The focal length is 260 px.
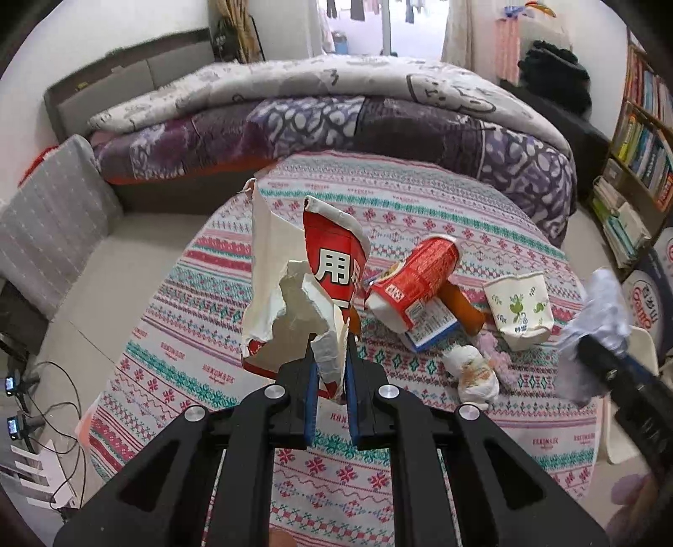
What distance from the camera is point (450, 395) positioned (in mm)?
208

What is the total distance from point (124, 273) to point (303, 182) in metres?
0.783

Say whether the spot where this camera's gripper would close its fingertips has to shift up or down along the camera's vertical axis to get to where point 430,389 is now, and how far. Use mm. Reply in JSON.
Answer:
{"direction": "down", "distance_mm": 68}

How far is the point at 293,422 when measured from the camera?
6.8 centimetres

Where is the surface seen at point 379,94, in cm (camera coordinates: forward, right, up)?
(47.8, 10.9, 42.4)

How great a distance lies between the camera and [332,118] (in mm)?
471

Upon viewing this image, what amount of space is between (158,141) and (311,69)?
516mm

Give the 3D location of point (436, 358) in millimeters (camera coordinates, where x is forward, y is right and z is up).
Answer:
(234, 104, -79)

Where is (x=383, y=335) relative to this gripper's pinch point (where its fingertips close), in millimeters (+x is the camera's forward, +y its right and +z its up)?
(123, 52, -22)

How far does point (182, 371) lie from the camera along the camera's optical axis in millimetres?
236

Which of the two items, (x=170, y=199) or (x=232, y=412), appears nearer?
(x=232, y=412)

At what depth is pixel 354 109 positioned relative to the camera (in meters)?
0.465

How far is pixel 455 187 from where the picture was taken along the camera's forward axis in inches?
15.64

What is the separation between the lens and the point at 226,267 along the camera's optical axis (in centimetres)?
32.1

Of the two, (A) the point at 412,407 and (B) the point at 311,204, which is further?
(B) the point at 311,204

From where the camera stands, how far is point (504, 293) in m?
0.233

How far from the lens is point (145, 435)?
188 millimetres

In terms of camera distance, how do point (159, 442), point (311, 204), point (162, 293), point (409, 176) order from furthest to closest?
point (409, 176)
point (162, 293)
point (311, 204)
point (159, 442)

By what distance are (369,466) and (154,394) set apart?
23.5 centimetres

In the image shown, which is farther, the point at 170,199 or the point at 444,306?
the point at 170,199

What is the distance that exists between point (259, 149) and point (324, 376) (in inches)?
22.66

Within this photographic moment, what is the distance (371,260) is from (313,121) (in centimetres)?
36.8

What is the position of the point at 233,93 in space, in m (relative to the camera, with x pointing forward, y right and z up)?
(0.564, -0.282, 0.533)

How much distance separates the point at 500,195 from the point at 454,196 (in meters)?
0.122

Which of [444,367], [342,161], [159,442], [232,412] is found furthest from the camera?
[342,161]

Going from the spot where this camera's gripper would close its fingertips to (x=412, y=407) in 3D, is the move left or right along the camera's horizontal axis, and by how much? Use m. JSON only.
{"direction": "right", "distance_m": 0.025}

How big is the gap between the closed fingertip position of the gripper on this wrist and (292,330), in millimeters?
25
